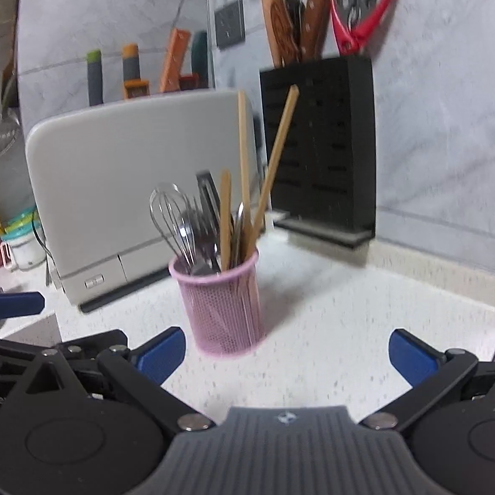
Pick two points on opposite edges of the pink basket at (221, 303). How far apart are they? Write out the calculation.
True size: about 7.3 cm
Opposite edges: (185, 308), (259, 301)
Size in pixels = sqrt((259 - 185)^2 + (308 - 301)^2) = 74 px
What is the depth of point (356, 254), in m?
0.471
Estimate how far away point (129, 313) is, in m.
0.393
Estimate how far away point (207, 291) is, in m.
0.278
